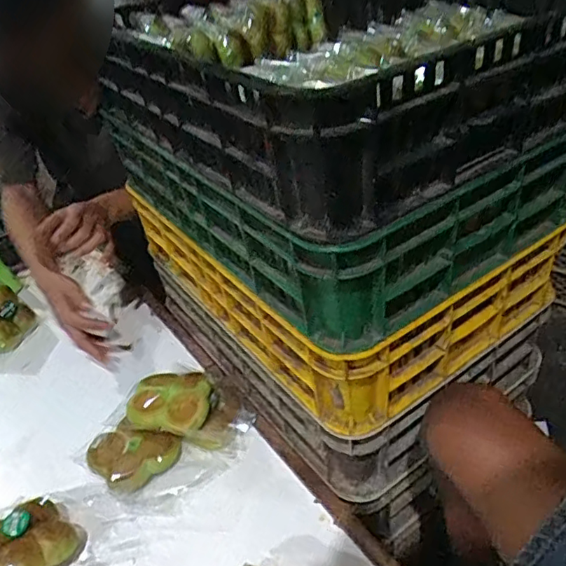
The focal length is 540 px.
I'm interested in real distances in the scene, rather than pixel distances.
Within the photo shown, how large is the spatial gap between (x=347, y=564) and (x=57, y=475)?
40.4 cm

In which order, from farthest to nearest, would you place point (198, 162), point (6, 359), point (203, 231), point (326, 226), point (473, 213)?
1. point (6, 359)
2. point (203, 231)
3. point (198, 162)
4. point (473, 213)
5. point (326, 226)

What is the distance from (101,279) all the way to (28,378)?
263mm

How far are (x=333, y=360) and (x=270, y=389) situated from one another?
8.45 inches

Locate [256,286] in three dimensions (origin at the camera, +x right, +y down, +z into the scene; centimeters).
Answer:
(-3.0, 0.3, 62.3)

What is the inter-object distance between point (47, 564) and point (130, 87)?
22.47 inches

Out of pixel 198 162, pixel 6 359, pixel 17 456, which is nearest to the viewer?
pixel 198 162

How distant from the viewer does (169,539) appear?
67.5 cm

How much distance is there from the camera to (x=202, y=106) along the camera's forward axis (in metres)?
0.519

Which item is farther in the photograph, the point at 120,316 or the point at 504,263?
the point at 120,316

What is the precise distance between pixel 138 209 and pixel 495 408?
0.636 meters

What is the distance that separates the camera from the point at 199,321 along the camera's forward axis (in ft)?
2.877

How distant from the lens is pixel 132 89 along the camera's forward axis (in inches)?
26.92

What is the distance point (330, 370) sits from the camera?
566mm

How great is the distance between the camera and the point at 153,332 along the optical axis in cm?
98.0

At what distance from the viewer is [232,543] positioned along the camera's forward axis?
0.664m

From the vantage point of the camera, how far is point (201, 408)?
739 mm

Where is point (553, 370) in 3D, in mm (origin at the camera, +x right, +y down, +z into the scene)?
(541, 174, 1070)

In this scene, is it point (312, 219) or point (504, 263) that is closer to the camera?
point (312, 219)

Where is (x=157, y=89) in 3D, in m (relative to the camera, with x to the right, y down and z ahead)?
(-0.141, -0.218, 0.608)

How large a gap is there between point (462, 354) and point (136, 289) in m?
0.648

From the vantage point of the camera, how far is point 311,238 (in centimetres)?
47.1

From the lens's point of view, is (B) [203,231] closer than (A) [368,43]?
No
